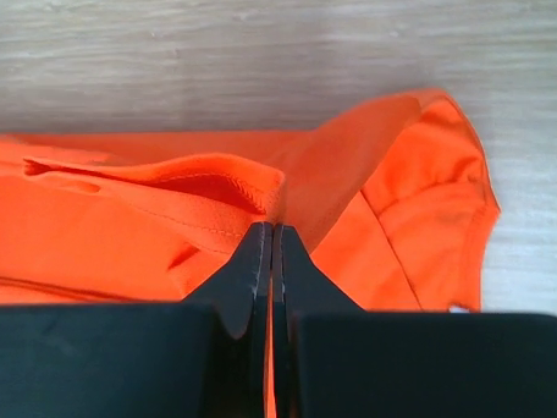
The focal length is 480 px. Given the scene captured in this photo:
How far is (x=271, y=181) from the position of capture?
166 millimetres

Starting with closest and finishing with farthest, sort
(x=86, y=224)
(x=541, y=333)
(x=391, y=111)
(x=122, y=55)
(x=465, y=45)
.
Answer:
(x=541, y=333)
(x=391, y=111)
(x=465, y=45)
(x=122, y=55)
(x=86, y=224)

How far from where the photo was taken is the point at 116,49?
13.75 inches

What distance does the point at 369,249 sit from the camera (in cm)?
31.8

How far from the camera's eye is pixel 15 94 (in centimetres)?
38.1

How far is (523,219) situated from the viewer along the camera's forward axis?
0.293 m

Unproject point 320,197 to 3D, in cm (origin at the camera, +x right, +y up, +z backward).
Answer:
(1.8, 0.5, -20.1)

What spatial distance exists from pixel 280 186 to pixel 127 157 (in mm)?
203

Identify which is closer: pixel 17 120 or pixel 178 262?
pixel 178 262

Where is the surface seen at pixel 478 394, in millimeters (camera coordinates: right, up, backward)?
(13, -12, -32)

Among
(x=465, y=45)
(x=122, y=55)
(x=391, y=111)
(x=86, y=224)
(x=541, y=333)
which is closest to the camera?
(x=541, y=333)

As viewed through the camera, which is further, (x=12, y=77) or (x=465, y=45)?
(x=12, y=77)

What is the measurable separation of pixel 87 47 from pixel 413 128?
24.9 cm

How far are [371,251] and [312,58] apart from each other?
5.26 inches

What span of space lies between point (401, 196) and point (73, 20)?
276 mm

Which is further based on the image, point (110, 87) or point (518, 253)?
point (110, 87)

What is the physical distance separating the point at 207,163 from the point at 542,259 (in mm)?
224

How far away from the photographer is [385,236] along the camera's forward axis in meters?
0.313

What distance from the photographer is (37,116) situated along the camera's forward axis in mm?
378

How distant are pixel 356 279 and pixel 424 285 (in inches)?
1.74

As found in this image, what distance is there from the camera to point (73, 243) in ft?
1.253

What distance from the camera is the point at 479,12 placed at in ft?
0.918

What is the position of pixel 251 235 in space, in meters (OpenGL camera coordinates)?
(-0.007, -0.007, -0.129)
